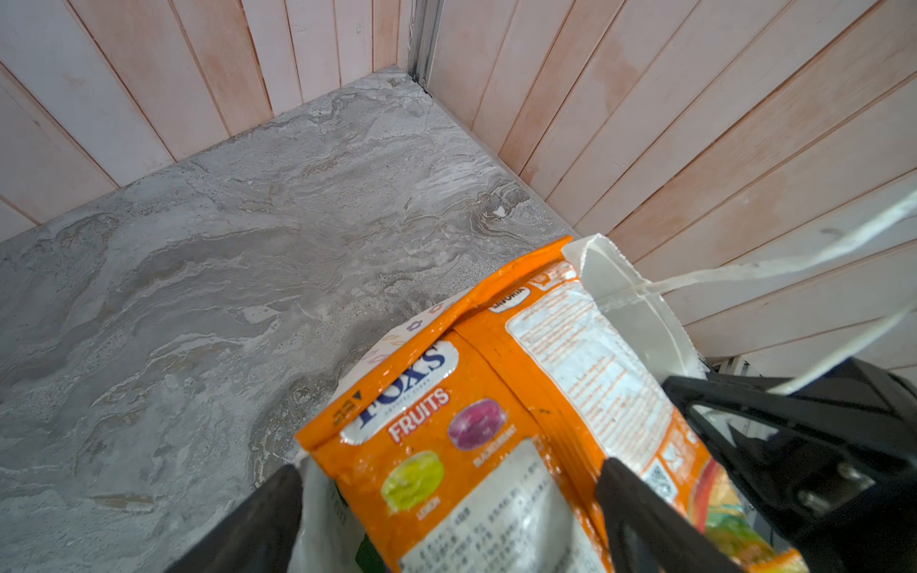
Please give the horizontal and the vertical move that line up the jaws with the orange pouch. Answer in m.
0.005 to the right, 0.006 up
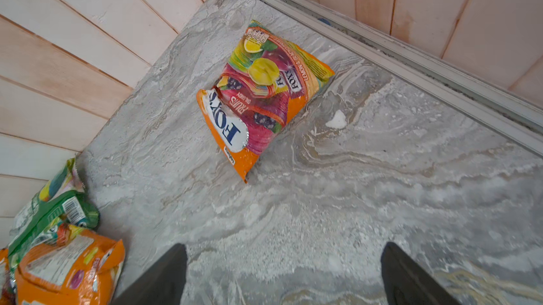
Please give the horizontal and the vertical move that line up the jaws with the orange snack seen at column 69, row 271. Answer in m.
0.252 to the left, 0.159 down
